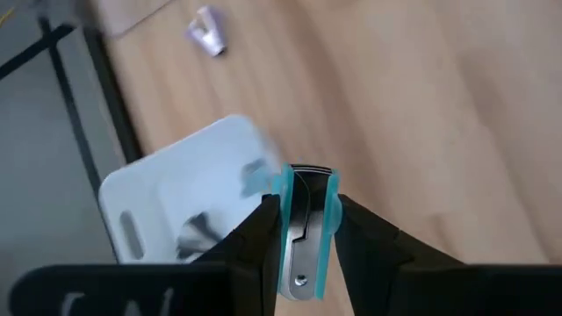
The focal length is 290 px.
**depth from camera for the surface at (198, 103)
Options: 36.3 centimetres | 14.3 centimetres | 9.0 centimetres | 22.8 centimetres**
36.3 centimetres

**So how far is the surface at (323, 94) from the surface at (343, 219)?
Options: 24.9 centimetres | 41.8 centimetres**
24.9 centimetres

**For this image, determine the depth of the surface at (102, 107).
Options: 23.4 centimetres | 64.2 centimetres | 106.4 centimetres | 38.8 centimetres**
38.8 centimetres

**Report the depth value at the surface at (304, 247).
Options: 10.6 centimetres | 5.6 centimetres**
10.6 centimetres

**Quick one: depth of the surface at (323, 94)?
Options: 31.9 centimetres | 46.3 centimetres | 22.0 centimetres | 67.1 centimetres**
31.9 centimetres

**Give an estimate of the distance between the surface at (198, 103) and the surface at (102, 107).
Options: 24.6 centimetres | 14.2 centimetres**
14.2 centimetres

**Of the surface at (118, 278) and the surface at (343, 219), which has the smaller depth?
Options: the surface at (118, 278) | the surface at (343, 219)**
the surface at (118, 278)

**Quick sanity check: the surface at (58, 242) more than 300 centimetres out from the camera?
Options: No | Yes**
No

